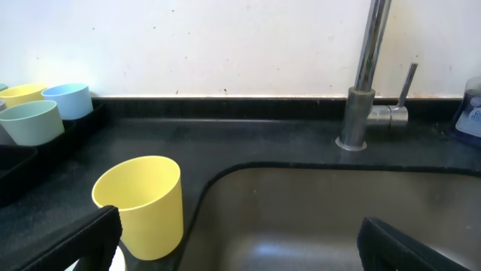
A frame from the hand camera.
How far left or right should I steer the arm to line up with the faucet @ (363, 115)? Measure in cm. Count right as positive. +17.9
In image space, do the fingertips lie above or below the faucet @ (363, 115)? below
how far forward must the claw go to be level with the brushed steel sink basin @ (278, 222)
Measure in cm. 21.3
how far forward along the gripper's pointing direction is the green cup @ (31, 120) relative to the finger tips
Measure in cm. 24.9
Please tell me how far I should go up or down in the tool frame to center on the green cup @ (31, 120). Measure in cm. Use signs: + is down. +7.0
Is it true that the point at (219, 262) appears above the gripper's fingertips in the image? no
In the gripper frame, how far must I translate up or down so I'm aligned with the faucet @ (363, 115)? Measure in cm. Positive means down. +6.8
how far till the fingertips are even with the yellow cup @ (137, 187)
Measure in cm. 13.1
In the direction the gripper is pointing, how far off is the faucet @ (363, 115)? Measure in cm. 27.2
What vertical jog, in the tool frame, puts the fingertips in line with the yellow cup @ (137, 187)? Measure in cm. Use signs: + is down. +9.2
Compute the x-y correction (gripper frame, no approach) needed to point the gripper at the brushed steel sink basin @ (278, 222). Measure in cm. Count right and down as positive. +5.8, +22.8
